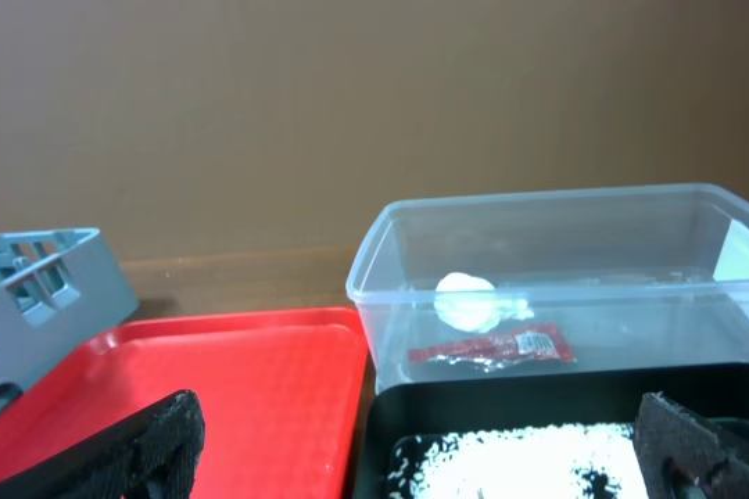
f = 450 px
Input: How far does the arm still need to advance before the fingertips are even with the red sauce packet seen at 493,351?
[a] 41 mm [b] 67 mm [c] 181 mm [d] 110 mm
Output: [c] 181 mm
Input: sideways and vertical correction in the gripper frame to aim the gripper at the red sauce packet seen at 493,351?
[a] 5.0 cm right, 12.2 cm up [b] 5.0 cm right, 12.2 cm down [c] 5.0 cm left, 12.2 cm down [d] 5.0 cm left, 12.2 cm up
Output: [b] 5.0 cm right, 12.2 cm down
